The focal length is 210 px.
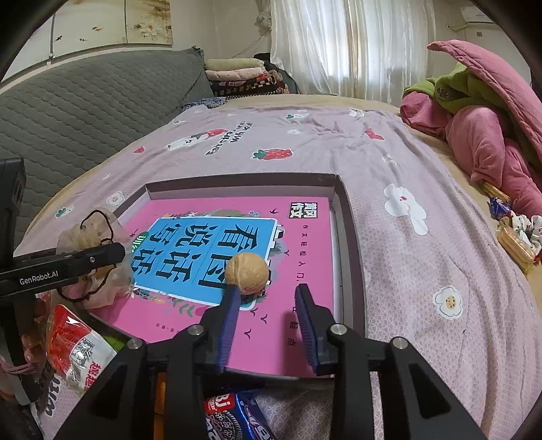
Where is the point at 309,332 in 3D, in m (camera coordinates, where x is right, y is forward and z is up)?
(0.017, 0.080, -0.040)

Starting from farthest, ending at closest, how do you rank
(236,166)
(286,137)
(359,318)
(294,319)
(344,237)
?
1. (286,137)
2. (236,166)
3. (344,237)
4. (294,319)
5. (359,318)

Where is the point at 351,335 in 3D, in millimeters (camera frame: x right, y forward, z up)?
(33, 71, -39)

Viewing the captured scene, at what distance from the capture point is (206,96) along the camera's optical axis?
53.68 inches

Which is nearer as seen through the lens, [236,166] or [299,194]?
[299,194]

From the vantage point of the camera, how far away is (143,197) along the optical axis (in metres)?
0.29

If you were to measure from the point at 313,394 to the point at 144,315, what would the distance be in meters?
0.14

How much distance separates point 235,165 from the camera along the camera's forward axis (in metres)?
0.36

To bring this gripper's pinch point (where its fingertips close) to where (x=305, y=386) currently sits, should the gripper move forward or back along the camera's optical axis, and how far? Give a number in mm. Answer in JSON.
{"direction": "back", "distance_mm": 43}

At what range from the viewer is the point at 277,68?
178.0 cm

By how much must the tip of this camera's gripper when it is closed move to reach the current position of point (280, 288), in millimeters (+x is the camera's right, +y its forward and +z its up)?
(7, 27, -3)

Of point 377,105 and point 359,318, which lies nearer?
point 359,318

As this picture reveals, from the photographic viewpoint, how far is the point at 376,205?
23.2 cm

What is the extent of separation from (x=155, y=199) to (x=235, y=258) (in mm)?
237

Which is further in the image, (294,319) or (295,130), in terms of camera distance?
(295,130)

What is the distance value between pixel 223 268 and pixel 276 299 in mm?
58

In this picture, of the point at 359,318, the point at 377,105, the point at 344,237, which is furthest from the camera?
the point at 377,105

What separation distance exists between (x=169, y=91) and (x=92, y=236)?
1.31 meters

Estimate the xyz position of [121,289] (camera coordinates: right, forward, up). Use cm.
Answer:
(-13.2, 14.8, -4.7)

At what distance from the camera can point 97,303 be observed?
118 mm

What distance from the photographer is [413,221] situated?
0.20 meters

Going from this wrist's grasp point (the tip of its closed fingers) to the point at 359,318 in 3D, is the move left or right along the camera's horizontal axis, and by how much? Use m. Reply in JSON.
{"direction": "right", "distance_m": 0.051}

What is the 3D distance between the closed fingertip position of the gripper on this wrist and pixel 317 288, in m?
0.04

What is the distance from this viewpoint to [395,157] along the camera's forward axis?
1.110ft

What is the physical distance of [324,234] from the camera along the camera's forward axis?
0.20 m

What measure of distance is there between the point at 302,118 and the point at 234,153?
0.976ft

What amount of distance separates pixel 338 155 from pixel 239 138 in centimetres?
24.5
